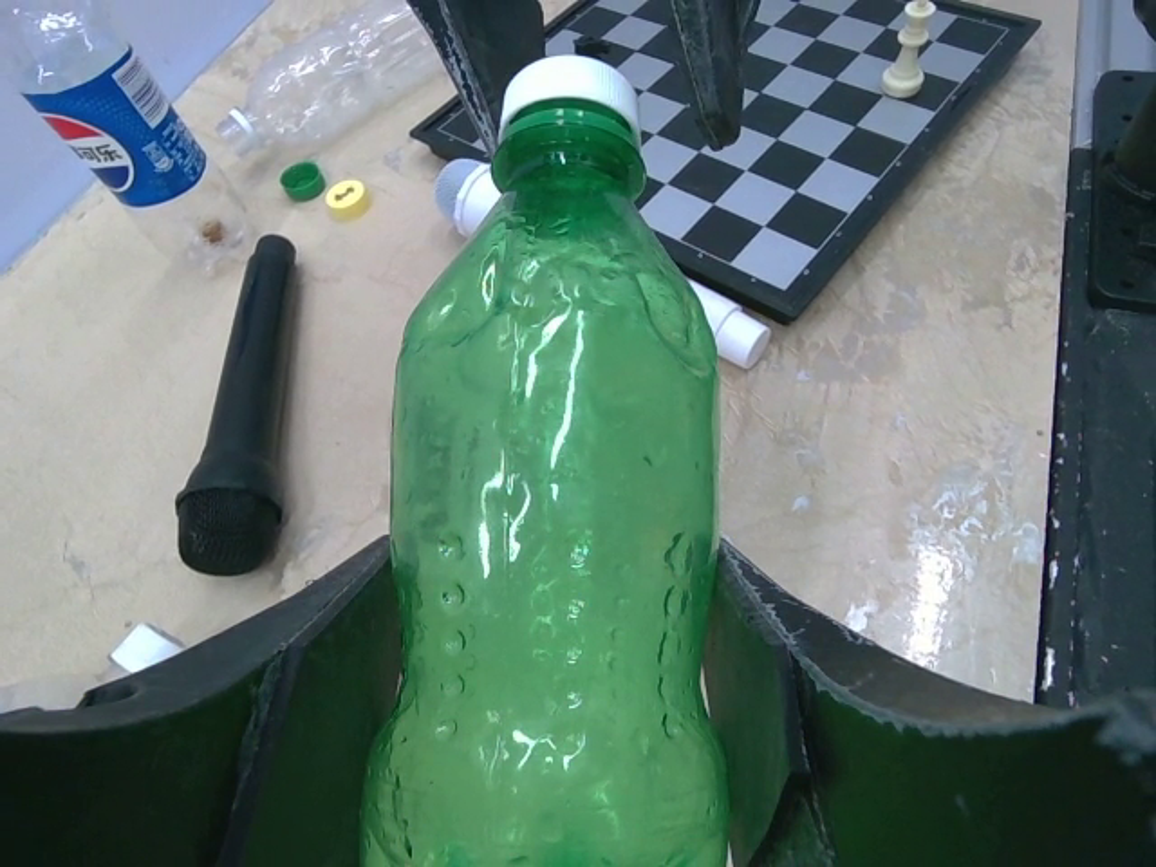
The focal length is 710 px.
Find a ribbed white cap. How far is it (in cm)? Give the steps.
Position in the image: (564, 76)
Opposite edges: (504, 97), (636, 97)
Span in pixels = 636 - 504 = 132 px
Actual span ≈ 2.7 cm
Depth = focal length · actual span / span in pixels = 710 · 2.7 / 132 = 14.5 cm
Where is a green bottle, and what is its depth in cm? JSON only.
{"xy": [548, 739], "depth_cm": 9.6}
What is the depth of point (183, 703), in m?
0.068
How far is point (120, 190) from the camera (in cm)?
42.3
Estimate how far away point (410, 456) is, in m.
0.114
